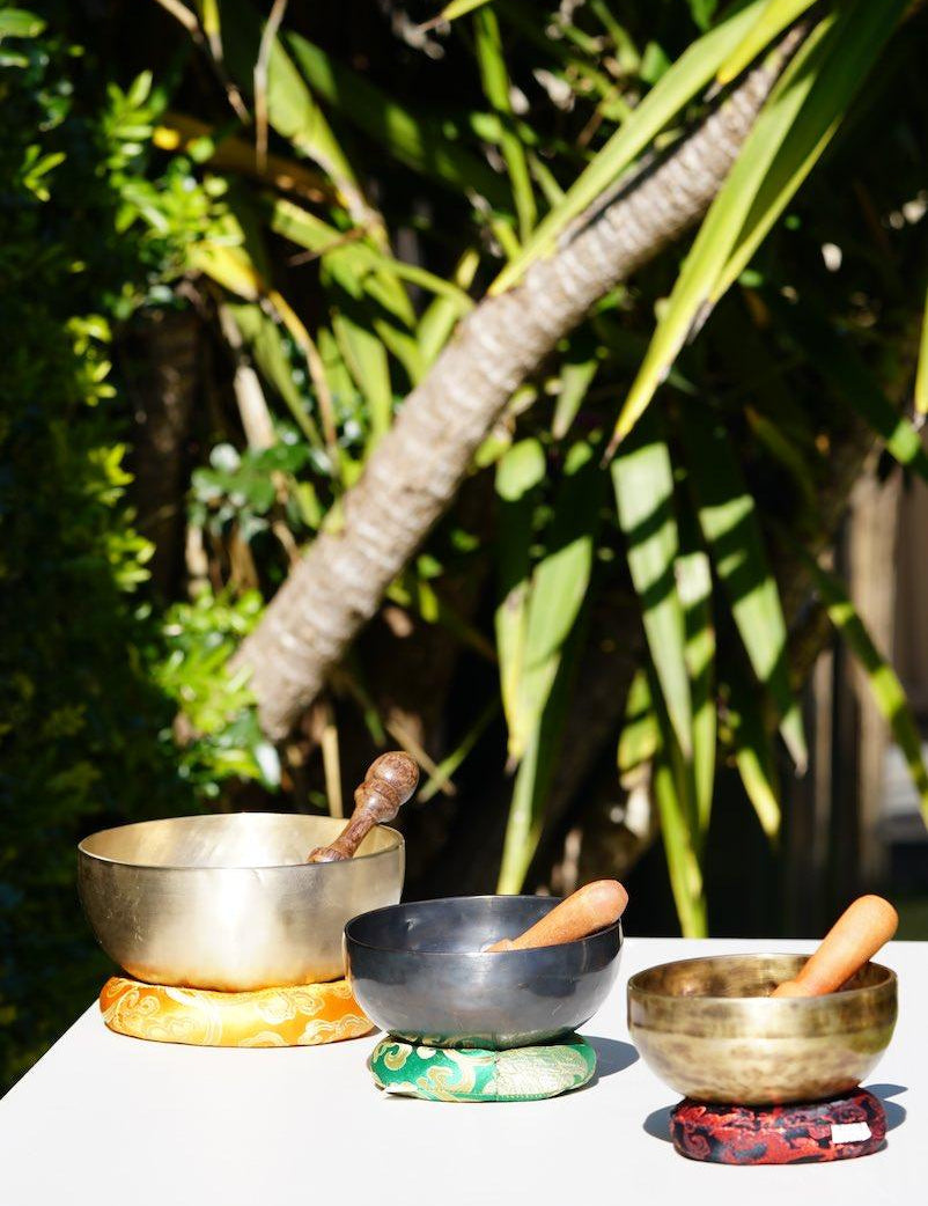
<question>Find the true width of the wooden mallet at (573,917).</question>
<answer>0.02 m.</answer>
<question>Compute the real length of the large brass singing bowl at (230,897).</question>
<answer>0.19 m.</answer>
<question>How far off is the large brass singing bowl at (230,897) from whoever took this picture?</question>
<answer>1.41 m.</answer>
